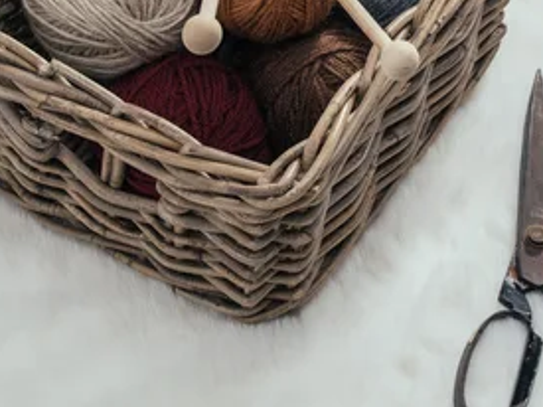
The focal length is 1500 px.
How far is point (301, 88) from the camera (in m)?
0.998
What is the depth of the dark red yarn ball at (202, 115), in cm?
96.6
